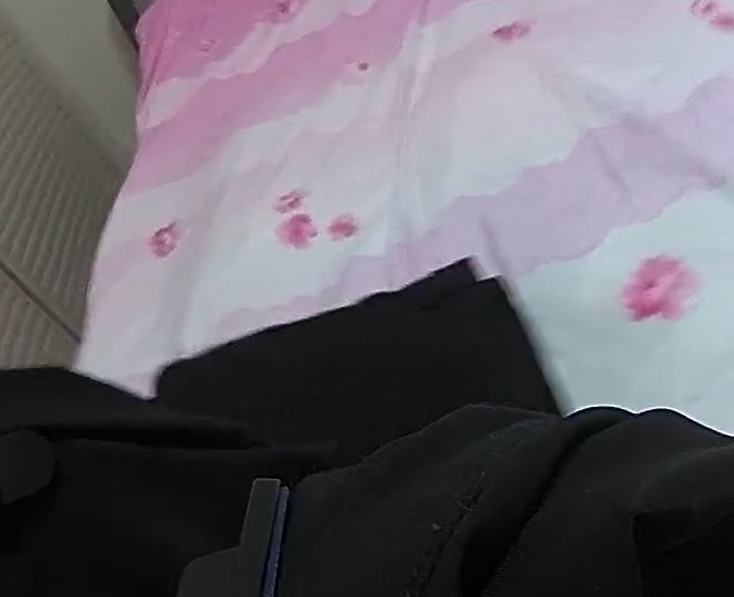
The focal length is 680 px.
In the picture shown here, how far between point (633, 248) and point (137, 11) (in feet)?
5.706

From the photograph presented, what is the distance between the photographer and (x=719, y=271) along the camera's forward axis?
485mm

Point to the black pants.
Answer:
(542, 551)

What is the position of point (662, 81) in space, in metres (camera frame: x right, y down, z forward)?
(0.311, -0.227, 0.641)

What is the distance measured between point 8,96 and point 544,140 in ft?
5.792

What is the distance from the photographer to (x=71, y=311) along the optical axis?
170.9cm

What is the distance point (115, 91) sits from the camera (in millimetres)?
2221

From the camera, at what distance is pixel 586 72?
69.7 cm

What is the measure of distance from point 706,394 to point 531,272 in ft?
0.646

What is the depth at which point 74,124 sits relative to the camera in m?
2.173

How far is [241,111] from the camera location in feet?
3.422

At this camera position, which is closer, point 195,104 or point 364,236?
point 364,236

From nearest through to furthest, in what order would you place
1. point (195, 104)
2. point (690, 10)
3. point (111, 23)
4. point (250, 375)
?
point (250, 375)
point (690, 10)
point (195, 104)
point (111, 23)

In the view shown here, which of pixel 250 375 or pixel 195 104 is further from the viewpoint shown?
pixel 195 104

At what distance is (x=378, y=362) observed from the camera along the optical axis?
0.498 meters

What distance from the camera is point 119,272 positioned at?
34.73 inches

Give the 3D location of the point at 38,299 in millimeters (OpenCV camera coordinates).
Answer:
(-832, -2, 1589)

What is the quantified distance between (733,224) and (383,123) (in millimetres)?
442
